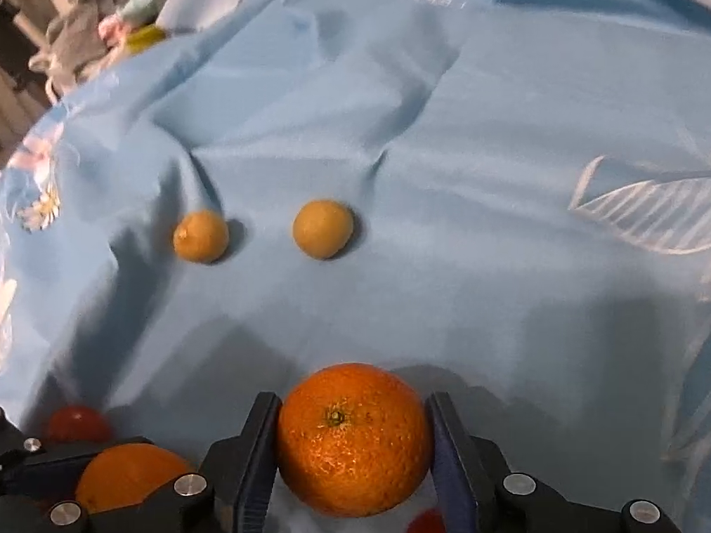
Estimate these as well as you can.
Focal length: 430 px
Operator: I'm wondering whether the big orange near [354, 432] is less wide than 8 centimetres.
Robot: yep
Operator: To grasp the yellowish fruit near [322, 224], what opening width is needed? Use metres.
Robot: 0.03 metres
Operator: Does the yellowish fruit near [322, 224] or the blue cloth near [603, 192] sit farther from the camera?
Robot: the yellowish fruit
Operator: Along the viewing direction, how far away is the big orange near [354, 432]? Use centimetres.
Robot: 9 centimetres
